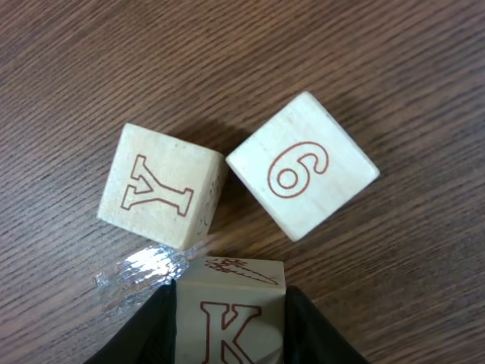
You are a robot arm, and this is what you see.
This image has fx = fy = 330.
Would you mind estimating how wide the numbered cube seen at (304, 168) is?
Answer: 2.9 centimetres.
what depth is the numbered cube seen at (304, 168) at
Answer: 8.7 centimetres.
